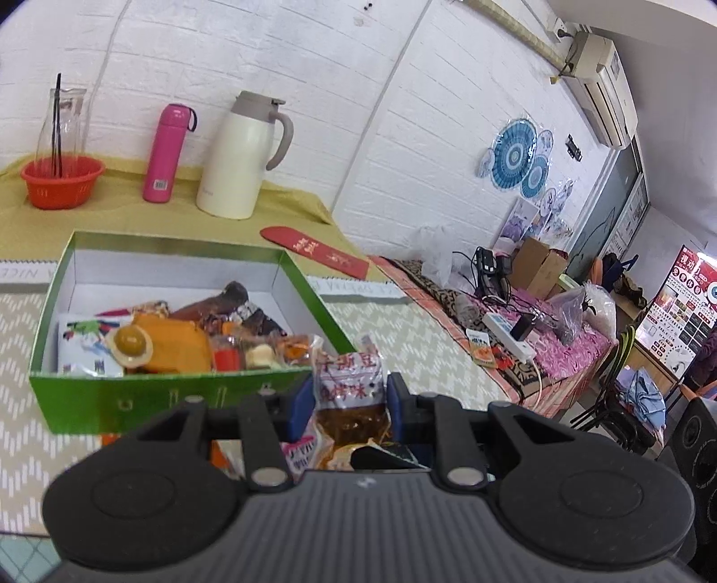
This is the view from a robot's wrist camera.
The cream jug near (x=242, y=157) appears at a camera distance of 57 centimeters.
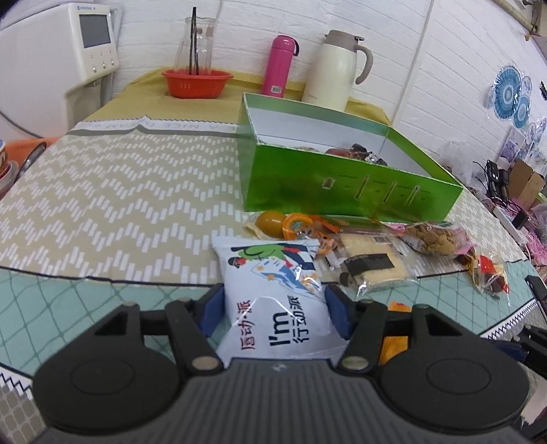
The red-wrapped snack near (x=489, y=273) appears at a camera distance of 22 centimeters.
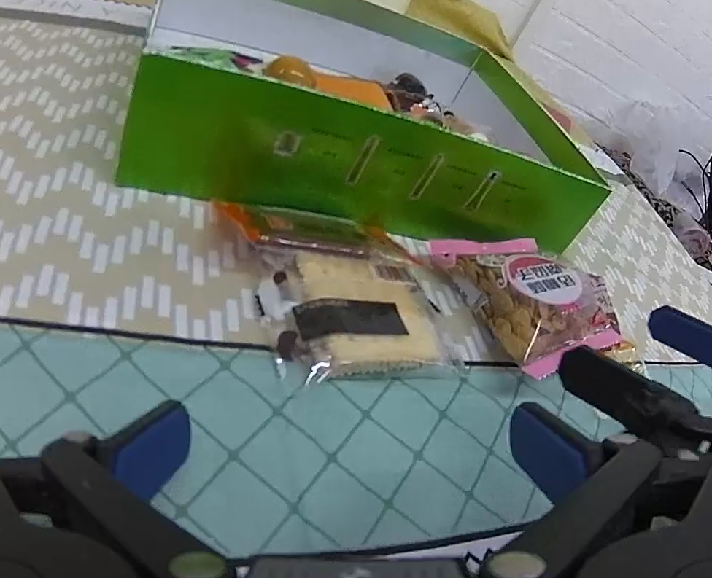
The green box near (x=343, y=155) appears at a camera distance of 25 centimeters.
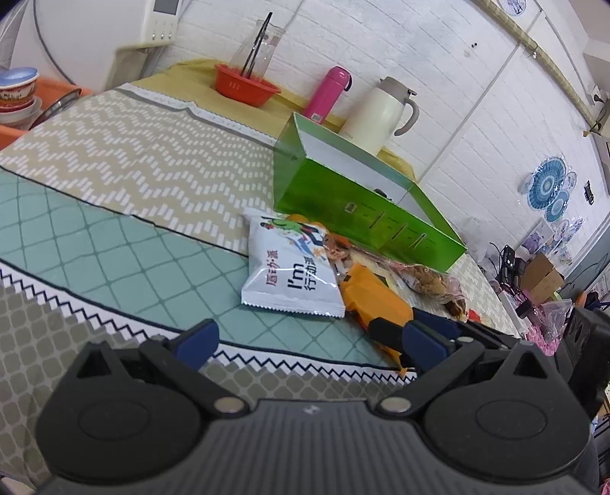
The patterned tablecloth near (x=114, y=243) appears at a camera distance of 16 centimeters.
